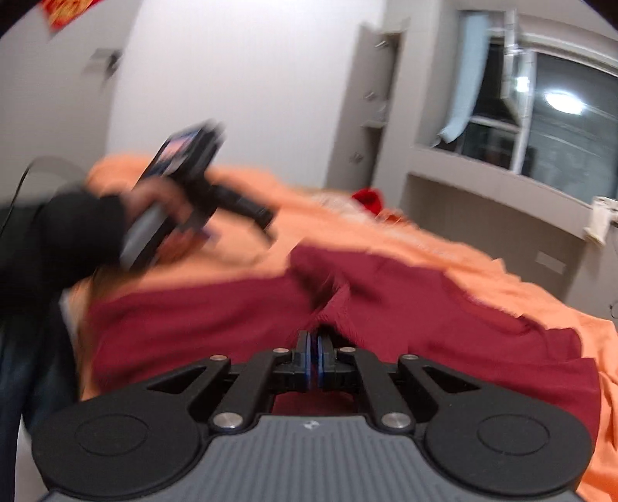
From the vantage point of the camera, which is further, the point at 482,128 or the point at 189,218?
the point at 482,128

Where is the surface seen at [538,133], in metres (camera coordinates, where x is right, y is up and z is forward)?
(1.959, 1.173, 1.676)

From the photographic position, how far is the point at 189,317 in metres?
0.216

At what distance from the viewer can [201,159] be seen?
0.925ft

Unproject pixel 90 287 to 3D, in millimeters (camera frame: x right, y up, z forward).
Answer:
(-238, -20, 238)

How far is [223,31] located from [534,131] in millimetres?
2519

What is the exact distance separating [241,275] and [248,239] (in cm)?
14.7

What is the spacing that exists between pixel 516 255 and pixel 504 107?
1189 millimetres

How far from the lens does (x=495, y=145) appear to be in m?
1.963

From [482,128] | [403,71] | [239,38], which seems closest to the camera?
[239,38]

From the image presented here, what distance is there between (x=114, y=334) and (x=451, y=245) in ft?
4.052

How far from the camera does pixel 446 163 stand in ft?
5.495

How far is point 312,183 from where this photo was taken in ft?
7.007

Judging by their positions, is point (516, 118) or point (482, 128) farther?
point (482, 128)

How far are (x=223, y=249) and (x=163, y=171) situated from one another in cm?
14.7

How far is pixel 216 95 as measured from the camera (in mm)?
1396

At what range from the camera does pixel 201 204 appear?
0.314m

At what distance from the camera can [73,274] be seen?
198mm

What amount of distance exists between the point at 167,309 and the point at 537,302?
65.5 cm

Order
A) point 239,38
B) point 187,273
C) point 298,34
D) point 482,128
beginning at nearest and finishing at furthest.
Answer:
point 187,273 < point 239,38 < point 298,34 < point 482,128

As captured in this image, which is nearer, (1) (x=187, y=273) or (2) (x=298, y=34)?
(1) (x=187, y=273)

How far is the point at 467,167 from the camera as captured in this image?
157.1 centimetres

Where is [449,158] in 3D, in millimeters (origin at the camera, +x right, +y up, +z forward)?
(915, 743, 1652)
